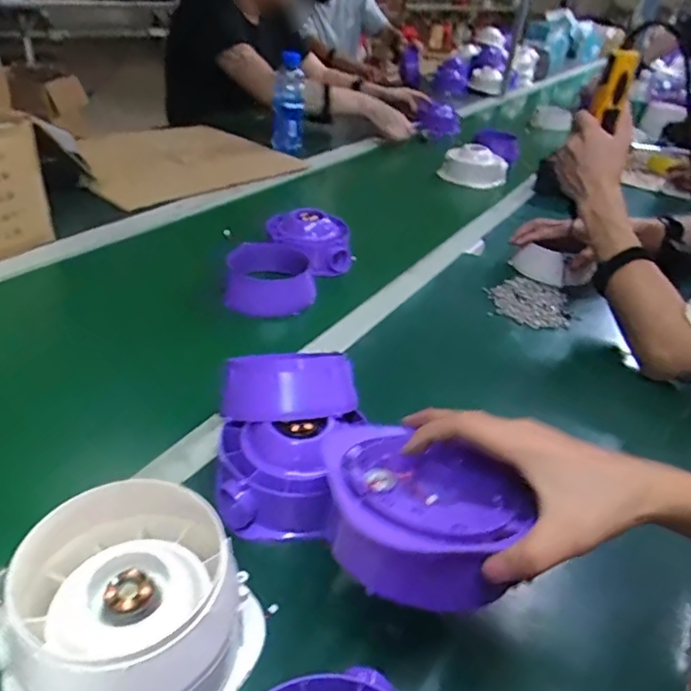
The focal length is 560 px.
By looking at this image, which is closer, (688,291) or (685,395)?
(685,395)

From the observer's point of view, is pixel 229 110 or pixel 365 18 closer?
pixel 229 110

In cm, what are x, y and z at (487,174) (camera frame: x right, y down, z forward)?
(32.0, -38.6, 126.1)

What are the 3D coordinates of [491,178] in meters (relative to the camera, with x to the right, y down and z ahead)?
(0.331, -0.378, 1.270)

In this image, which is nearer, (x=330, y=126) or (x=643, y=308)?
(x=643, y=308)

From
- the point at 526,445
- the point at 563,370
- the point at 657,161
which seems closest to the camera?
the point at 526,445

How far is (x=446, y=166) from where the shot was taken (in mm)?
1284

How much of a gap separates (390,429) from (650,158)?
55.13 inches

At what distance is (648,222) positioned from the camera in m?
0.86

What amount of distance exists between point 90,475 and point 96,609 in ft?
3.09

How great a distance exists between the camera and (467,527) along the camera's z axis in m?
0.33

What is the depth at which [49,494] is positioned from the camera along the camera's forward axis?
3.722ft

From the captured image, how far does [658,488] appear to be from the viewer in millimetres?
336

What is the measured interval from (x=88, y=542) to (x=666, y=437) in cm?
61.7

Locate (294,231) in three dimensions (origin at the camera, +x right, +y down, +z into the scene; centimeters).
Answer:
(-7.6, -17.2, 84.2)

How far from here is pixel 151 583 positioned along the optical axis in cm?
34.2

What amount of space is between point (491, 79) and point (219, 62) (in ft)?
3.39

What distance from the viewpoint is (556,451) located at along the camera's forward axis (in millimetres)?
354

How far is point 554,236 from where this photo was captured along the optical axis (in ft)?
2.78

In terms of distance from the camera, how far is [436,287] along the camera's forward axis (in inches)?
30.54

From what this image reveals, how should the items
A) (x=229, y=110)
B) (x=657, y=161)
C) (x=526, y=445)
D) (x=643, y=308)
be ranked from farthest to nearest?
(x=229, y=110), (x=657, y=161), (x=643, y=308), (x=526, y=445)

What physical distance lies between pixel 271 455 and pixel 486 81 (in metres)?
1.98

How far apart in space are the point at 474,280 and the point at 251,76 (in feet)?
2.97
